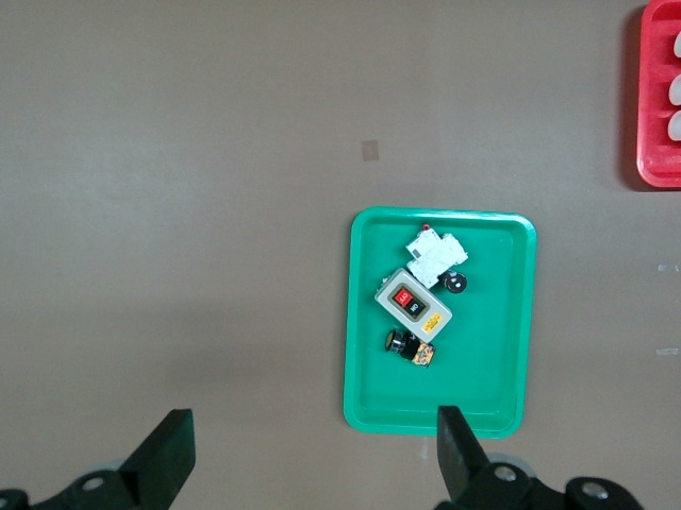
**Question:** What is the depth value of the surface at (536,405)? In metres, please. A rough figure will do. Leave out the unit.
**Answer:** 0.63

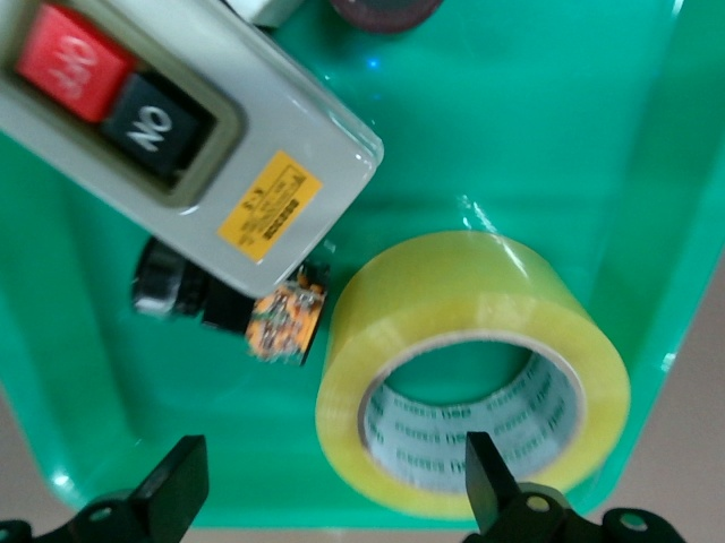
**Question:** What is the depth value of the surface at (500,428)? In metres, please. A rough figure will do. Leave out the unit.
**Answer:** 0.20

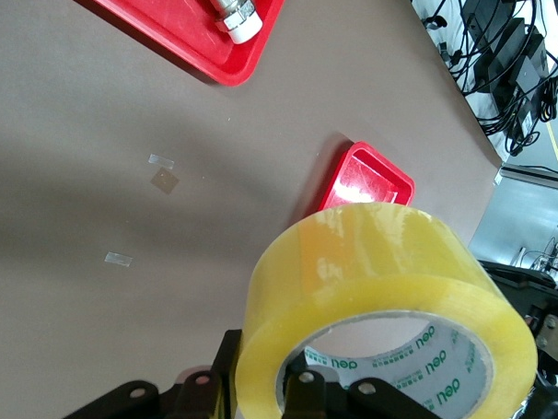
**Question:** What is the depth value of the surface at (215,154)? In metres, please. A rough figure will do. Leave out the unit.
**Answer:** 0.49

